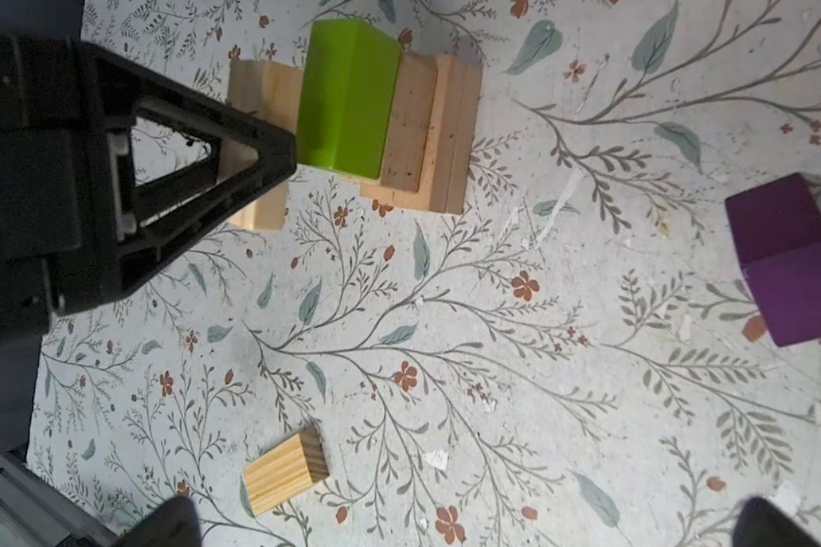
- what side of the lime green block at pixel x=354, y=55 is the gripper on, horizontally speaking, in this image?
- Right.
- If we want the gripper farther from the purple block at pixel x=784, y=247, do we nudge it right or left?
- Left.
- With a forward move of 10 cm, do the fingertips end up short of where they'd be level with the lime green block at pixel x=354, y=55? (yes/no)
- Yes.
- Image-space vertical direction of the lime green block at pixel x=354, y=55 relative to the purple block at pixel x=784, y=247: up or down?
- Up.
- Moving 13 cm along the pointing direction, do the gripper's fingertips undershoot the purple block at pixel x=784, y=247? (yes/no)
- No.
